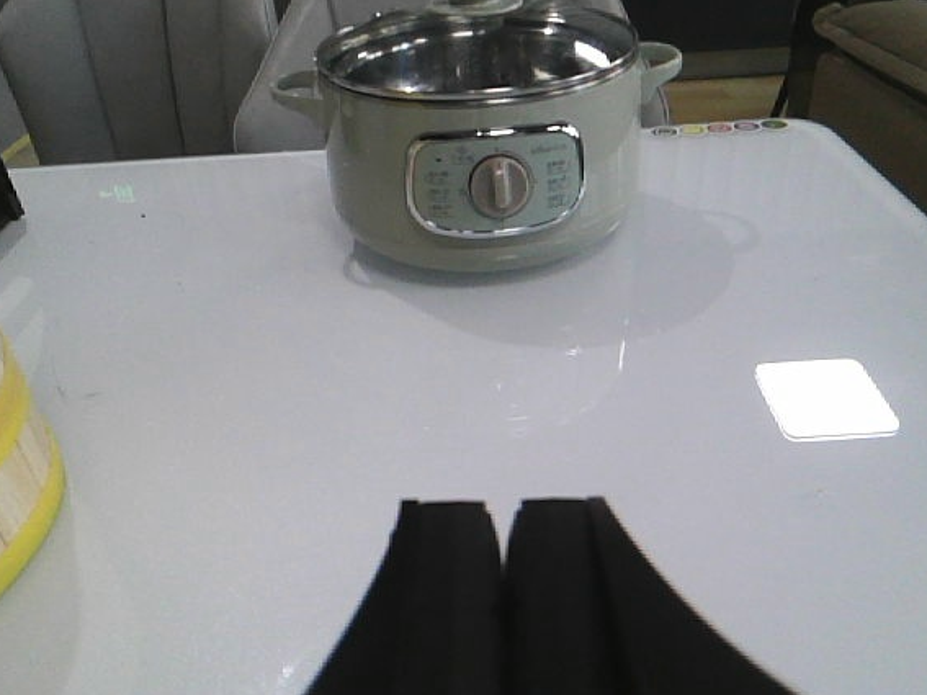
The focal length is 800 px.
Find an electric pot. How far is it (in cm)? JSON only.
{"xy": [486, 139], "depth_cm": 51.7}
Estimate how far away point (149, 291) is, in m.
0.608
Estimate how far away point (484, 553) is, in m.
0.103
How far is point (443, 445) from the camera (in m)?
0.451
